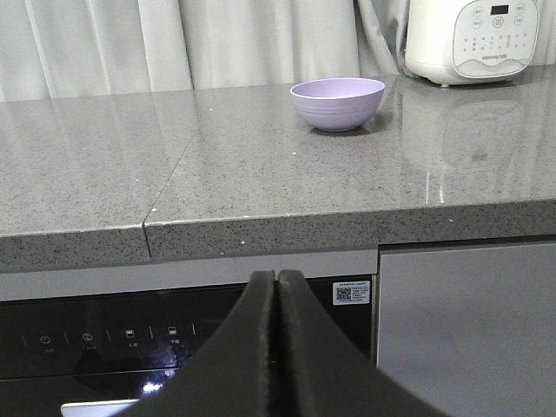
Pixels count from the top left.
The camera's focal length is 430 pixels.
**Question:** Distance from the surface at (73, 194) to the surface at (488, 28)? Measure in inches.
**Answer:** 27.5

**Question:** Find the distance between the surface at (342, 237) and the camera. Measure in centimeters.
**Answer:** 42.1

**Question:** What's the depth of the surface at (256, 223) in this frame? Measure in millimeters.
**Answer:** 414

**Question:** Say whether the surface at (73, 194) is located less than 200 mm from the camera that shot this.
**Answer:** no

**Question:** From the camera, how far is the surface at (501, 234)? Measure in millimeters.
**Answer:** 421

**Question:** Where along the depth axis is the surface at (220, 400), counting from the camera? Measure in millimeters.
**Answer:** 63

